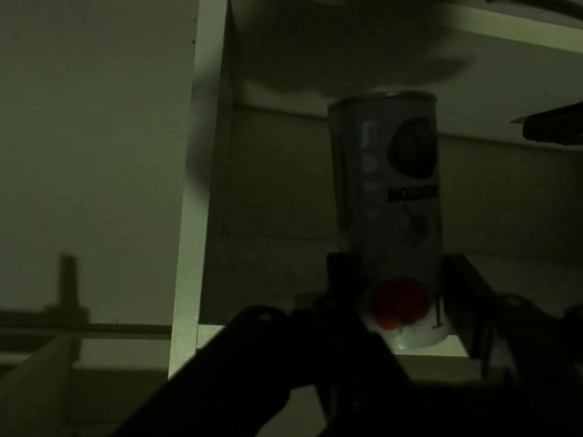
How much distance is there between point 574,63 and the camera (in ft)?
0.877

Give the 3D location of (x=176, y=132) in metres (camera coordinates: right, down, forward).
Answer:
(-0.153, -0.115, 0.610)

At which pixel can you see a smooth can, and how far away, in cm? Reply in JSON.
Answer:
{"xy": [391, 212], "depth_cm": 15.4}

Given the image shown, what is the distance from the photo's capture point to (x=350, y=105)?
0.509 ft

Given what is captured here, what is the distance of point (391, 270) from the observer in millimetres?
154

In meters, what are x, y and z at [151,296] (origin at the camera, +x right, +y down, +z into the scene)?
(-0.192, 0.108, 0.631)

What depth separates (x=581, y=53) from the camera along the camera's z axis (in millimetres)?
250

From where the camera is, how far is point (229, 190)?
0.601 meters

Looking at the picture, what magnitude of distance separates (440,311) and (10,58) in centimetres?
62.3

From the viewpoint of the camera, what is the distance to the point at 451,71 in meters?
0.318

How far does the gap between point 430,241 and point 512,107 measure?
0.310 metres

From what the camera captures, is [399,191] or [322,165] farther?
[322,165]

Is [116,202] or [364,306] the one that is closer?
[364,306]

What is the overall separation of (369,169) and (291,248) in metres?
0.465

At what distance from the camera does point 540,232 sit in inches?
26.61

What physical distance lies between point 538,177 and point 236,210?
18.02 inches

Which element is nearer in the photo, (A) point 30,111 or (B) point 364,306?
(B) point 364,306

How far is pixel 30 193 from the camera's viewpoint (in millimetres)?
599
